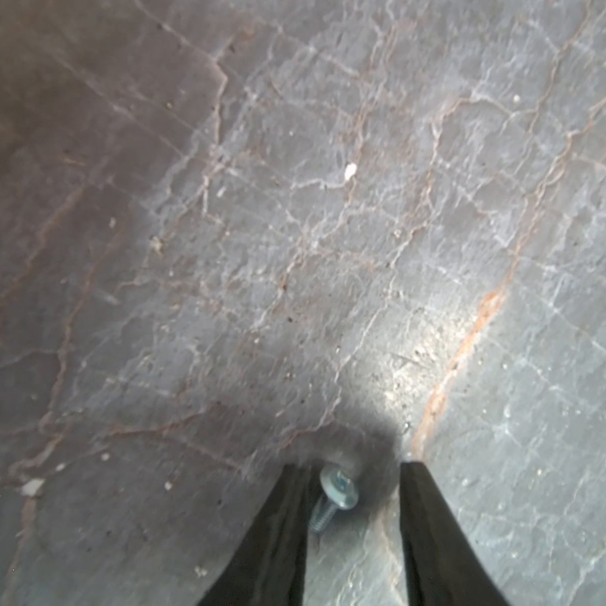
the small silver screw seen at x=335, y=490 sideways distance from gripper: left 0.4 centimetres
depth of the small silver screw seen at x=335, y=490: 9.3 centimetres
